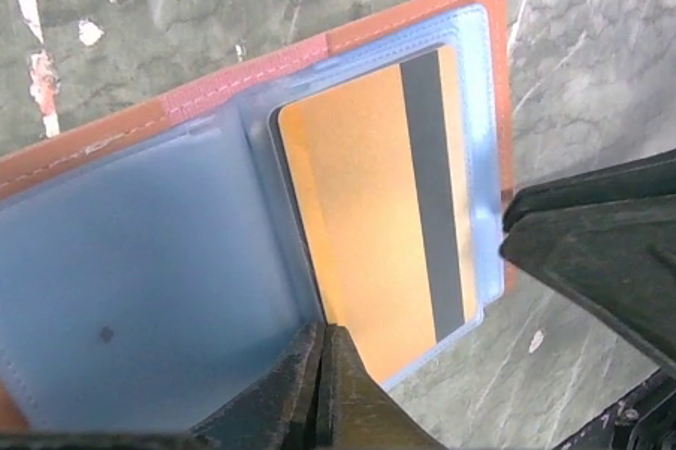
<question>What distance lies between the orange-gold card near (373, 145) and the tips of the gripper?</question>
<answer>~4.9 centimeters</answer>
